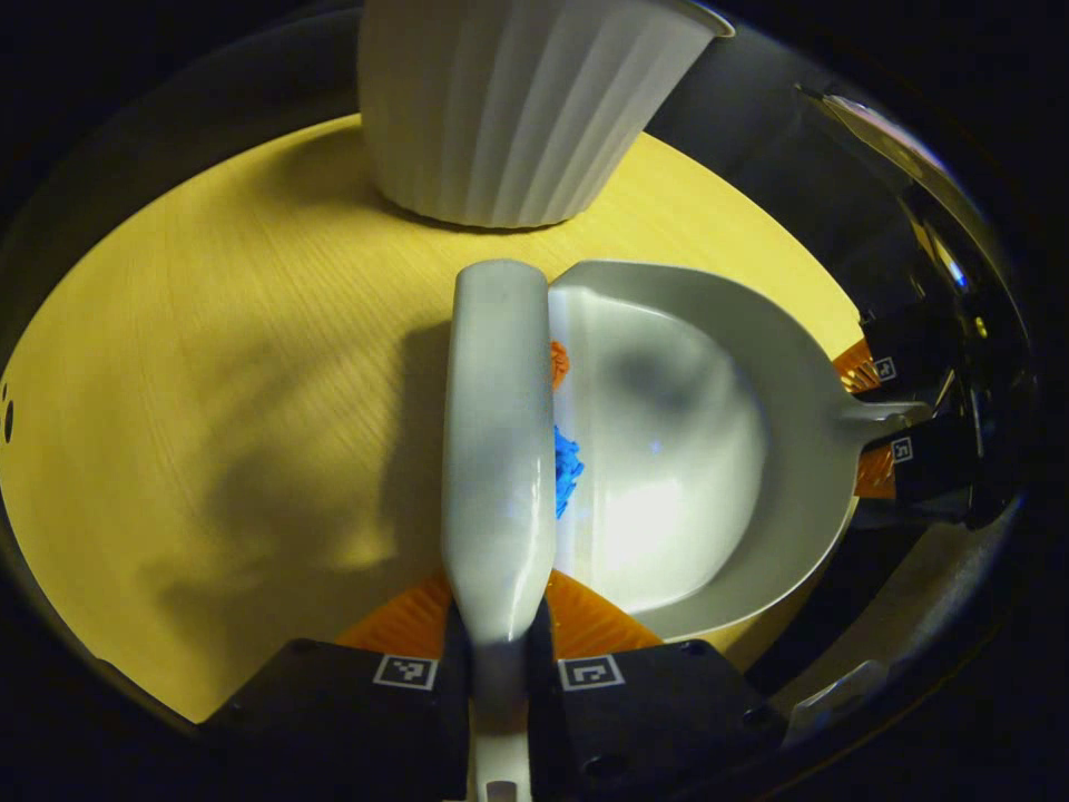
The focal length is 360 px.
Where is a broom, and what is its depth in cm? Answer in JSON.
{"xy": [499, 436], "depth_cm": 10.2}
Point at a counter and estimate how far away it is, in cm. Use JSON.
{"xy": [227, 390], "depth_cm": 15.6}
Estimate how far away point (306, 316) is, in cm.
17.3
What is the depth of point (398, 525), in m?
0.152
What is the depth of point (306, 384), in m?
0.164
